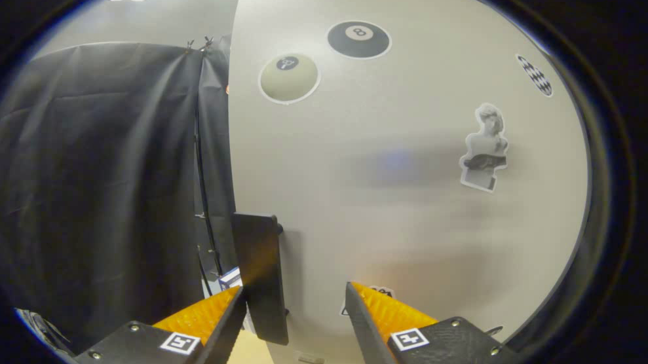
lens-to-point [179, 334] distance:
5.2 cm.
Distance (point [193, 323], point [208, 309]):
1.7 cm.
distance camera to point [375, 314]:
9.0 cm.
